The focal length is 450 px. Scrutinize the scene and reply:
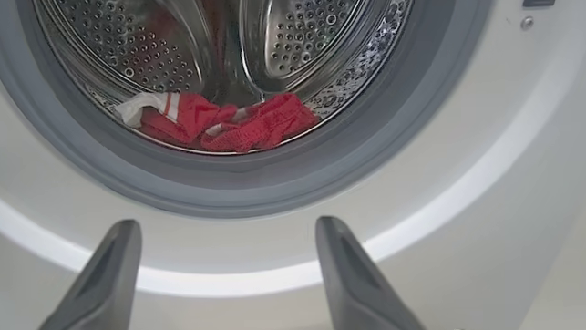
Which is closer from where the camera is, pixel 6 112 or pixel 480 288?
pixel 6 112

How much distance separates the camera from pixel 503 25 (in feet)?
1.015

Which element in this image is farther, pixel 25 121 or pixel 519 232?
pixel 519 232

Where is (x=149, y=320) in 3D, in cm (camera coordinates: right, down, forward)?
(-12.5, 13.6, 37.6)

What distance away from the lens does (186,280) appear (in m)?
0.371

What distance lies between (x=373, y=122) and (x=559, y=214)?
182 millimetres

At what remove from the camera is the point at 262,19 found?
0.583m

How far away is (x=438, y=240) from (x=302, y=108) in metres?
0.157

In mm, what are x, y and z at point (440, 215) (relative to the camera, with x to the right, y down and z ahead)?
(114, 41, 377)

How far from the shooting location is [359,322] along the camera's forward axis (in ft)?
0.247

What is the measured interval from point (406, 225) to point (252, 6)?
0.349 meters

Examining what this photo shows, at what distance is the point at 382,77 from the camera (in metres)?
0.351

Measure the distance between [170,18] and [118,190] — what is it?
342 mm

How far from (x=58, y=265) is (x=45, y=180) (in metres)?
0.070

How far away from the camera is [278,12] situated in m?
0.573

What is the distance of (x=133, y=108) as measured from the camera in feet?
1.176

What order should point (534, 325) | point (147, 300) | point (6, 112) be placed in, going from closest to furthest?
point (6, 112), point (147, 300), point (534, 325)

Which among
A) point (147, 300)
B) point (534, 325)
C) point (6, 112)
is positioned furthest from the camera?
point (534, 325)

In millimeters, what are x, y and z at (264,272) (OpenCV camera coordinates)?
(-25, 93, 387)

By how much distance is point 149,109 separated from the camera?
37.4 cm

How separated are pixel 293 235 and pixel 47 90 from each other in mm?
220

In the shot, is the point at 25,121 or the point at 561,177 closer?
the point at 25,121

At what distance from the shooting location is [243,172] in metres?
0.357
